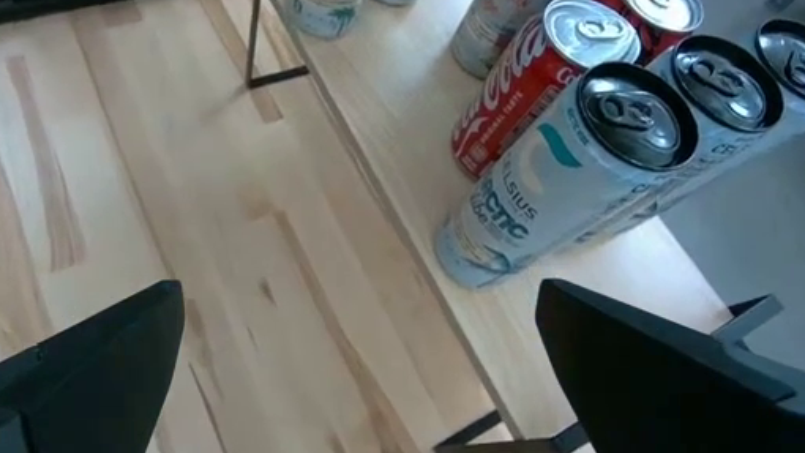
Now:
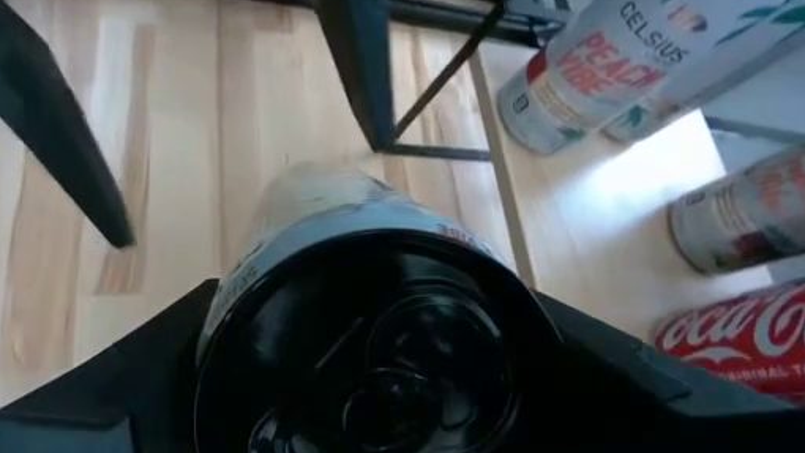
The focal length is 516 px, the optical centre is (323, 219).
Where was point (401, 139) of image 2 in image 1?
[257, 72]
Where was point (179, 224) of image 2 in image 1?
[98, 199]
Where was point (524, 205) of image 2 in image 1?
[329, 80]
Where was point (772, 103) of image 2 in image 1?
out of view
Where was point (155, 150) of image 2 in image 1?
[59, 151]
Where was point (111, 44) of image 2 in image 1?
out of view
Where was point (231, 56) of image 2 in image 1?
[96, 56]
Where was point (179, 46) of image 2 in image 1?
[49, 63]
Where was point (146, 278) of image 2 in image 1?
[86, 247]
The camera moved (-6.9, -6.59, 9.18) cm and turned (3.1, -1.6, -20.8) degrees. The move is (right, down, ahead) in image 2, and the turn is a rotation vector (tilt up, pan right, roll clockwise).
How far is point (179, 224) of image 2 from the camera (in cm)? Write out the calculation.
In image 1: (98, 199)
Lens distortion: small
Without the rotation = (98, 199) rotated by (-3.1, 1.6, 20.8) degrees = (132, 152)
Shift in y = 152 - 224 = -72 px
Pixels from centre = 152 - 219 = -67 px
Depth = (focal length * move down - pixels from centre * move ahead) / shift = (516 * (-6.59) - (-67) * 9.18) / (-72) = (-3400.44 - (-615.06)) / (-72) = -2785.38 / (-72) = 38.7 cm
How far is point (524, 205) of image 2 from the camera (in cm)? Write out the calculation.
In image 1: (329, 80)
Lens distortion: small
Without the rotation = (329, 80) rotated by (-3.1, 1.6, 20.8) degrees = (386, 122)
Shift in x = 386 - 524 = -138 px
Pixels from centre = 386 - 323 = 63 px
Depth = (focal length * move right - pixels from centre * move ahead) / shift = (516 * (-6.9) - 63 * 9.18) / (-138) = (-3560.4 - 578.34) / (-138) = -4138.74 / (-138) = 30.0 cm
